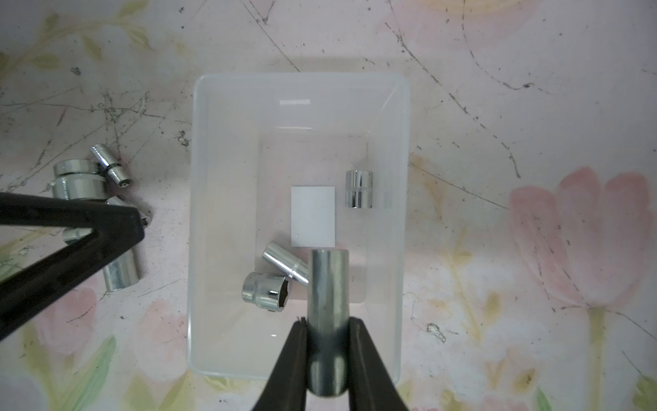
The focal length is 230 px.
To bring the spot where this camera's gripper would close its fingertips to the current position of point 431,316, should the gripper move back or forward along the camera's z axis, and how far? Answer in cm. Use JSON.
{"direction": "forward", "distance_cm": 8.6}

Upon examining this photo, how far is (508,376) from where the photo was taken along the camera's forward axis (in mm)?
179

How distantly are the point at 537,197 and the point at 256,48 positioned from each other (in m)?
0.25

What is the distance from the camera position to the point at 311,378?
2.68 inches

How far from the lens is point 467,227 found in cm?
17.9

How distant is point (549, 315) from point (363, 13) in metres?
0.26

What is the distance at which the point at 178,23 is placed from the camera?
0.19 metres

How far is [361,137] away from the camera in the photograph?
0.599 ft

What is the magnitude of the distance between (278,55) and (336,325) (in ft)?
0.62

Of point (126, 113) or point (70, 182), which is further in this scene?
point (126, 113)

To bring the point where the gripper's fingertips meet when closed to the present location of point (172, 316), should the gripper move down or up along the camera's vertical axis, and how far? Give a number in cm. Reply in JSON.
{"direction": "down", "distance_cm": 4.1}

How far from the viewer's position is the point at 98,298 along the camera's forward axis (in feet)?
0.65

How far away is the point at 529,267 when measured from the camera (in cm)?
17.7

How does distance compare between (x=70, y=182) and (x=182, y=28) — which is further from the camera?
(x=182, y=28)

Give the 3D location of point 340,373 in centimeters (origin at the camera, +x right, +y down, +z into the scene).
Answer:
(0.5, 4.8, 6.9)

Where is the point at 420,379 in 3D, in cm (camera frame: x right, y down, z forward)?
(7.6, 13.2, 18.3)

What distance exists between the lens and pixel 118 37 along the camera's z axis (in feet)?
0.64

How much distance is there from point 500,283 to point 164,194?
0.28 metres

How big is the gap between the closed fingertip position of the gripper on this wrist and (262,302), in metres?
0.09

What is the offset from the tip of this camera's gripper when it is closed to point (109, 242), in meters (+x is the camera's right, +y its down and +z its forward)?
(-0.096, -0.033, 0.006)

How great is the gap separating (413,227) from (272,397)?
0.500 ft

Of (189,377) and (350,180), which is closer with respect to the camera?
(350,180)

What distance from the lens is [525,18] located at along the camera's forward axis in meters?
0.17

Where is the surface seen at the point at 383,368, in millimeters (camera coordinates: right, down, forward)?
(17, 45, 66)

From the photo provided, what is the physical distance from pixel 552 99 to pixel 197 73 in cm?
28.1
